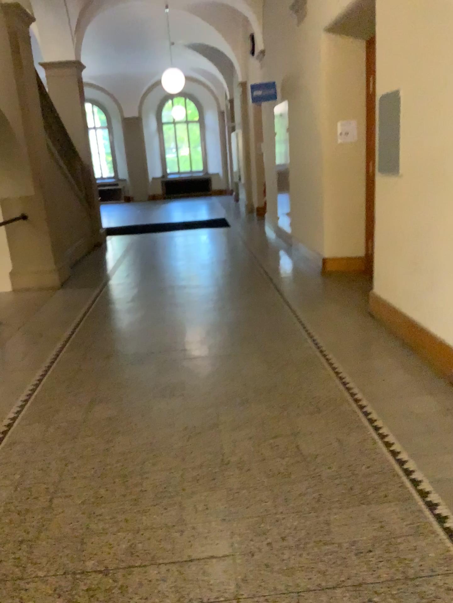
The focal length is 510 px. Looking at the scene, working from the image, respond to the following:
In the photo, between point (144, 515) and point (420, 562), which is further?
point (144, 515)

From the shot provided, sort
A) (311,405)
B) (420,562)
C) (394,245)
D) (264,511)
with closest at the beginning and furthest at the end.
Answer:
(420,562) → (264,511) → (311,405) → (394,245)

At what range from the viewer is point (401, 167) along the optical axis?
368 cm

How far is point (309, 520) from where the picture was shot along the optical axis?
207 centimetres

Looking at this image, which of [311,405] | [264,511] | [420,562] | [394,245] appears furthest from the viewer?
[394,245]

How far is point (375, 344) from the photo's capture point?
3.88 meters

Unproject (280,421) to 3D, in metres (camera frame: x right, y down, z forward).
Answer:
(0.31, 0.71, 2.85)

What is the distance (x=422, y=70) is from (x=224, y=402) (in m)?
2.45

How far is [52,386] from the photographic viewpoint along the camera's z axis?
11.6 feet

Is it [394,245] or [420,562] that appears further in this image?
[394,245]

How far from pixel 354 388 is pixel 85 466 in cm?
165

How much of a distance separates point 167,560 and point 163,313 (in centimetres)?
315

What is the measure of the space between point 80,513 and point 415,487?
146cm

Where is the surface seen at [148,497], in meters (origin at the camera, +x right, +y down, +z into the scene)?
(-0.35, 0.91, 2.28)

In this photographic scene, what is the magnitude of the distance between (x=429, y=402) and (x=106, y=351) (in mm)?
2437

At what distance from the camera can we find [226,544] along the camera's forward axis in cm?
197

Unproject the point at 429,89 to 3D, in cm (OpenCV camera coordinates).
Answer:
(127, -128, 316)

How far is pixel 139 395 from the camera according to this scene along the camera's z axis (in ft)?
10.8

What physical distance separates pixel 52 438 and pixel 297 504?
57.0 inches

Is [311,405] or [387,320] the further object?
[387,320]

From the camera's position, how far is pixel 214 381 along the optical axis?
11.2 feet

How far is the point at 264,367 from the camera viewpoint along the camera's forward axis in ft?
11.8

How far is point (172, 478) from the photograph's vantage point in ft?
7.87
